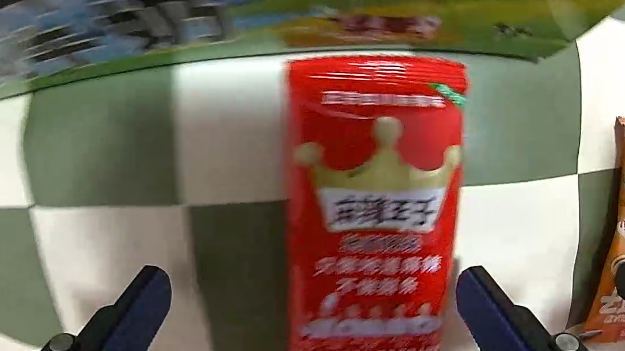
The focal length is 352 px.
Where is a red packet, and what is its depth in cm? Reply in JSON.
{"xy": [369, 235], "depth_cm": 9.9}
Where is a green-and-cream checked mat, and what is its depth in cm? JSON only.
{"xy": [110, 235], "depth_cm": 11.3}
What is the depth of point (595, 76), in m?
0.106
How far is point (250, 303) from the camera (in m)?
0.113
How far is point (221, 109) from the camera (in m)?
0.110
